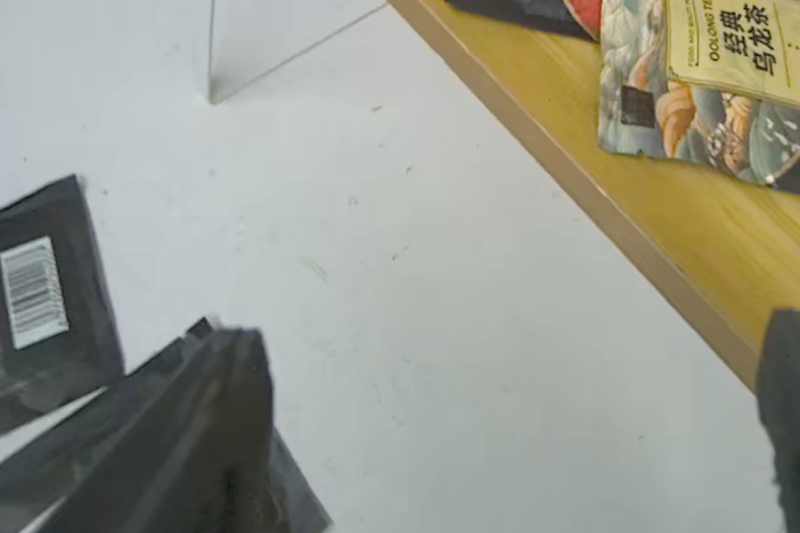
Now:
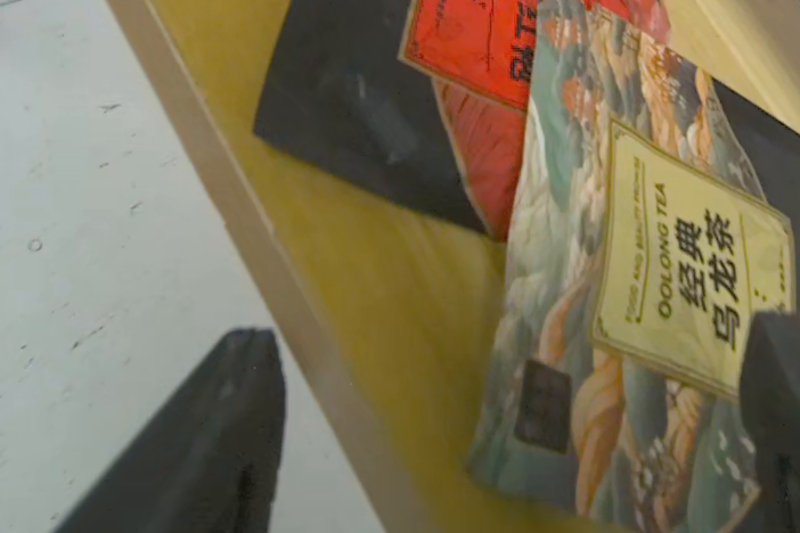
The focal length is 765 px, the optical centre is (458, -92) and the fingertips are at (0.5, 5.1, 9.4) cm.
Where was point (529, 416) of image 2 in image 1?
[627, 112]
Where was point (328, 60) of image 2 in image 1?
out of view
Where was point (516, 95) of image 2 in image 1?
out of view
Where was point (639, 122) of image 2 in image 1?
out of view
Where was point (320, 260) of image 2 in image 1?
[495, 59]
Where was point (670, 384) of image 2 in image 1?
[725, 95]
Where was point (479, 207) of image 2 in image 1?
[583, 24]
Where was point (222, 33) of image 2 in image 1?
out of view
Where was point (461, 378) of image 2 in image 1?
[587, 106]
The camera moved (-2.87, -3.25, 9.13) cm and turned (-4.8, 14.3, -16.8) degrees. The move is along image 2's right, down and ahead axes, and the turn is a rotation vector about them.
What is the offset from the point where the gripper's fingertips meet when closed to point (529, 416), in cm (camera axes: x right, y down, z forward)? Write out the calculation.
Same point in image 1: (627, 112)
Lens distortion: small
Corrected for the turn = (627, 112) rotated by (4.8, -14.3, 16.8) degrees = (380, 54)
Disparity in y = 54 − 416 = -362 px
Pixels from centre = 54 − (-92) = 146 px
Depth = (focal length × move down − pixels from centre × move ahead) ÷ disparity = (765 × (-3.25) − 146 × 9.13) ÷ (-362) = (-2486.25 − 1332.98) ÷ (-362) = -3819.23 ÷ (-362) = 10.6 cm
Right of the camera ≈ 1.0 cm
Down from the camera ≈ 6.6 cm
From the fingertips = (right, down, depth) − fingertips = (1.0, 6.6, 10.6) − (0.5, 5.1, 9.4) = (0.5, 1.5, 1.2) cm
Is that point where the fingertips would close? no
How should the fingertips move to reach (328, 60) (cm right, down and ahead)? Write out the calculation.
Same point in image 1: out of view, so can't triangulate
Depth ≈ 12.0 cm
Right of the camera ≈ -2.0 cm
Down from the camera ≈ 2.2 cm
From the fingertips = (right, down, depth) − fingertips = (-2.0, 2.2, 12.0) − (0.5, 5.1, 9.4) = (-2.5, -2.9, 2.6) cm
Is that point where the fingertips would close? no
